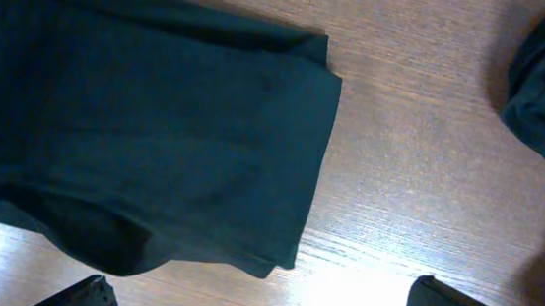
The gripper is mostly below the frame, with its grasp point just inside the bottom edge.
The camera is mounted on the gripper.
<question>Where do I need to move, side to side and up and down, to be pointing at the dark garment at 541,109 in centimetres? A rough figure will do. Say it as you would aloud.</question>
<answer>right twenty-four centimetres / up one centimetre</answer>
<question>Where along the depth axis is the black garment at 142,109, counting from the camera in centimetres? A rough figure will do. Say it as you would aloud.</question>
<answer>thirty-one centimetres</answer>
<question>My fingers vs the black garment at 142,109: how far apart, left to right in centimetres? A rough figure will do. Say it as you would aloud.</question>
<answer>left eleven centimetres</answer>
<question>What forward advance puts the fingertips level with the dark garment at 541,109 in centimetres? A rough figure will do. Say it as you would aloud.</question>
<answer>twenty centimetres</answer>
